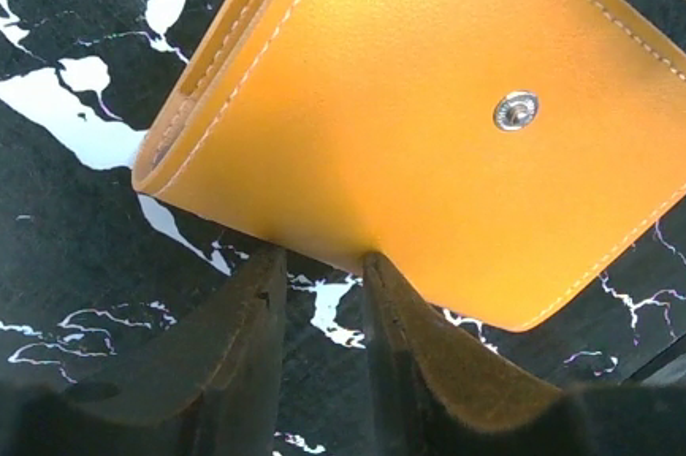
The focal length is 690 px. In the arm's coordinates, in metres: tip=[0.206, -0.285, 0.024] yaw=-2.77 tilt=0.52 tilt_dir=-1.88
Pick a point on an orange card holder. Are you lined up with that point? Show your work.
Orange card holder: at (438, 110)
Going straight down, the gripper lands at: (318, 265)
Gap right in the picture ~ 0.018 m
Gap up in the picture ~ 0.040 m
Picture right, in the arm's axes = (cos(yaw), sin(yaw)) = (cos(-2.77), sin(-2.77)) = (-0.932, -0.363)
Picture up, in the arm's axes = (-sin(yaw), cos(yaw)) = (0.363, -0.932)
Move = gap right * picture right + gap up * picture up = 0.018 * (-0.932, -0.363) + 0.040 * (0.363, -0.932) = (-0.002, -0.044) m
New position = tip + move = (0.206, -0.285) + (-0.002, -0.044) = (0.204, -0.329) m
Length of the move = sqrt((-0.002)**2 + (-0.044)**2) = 0.044 m
Lined up (within 0.02 m)? 0.044 >= 0.02, so no
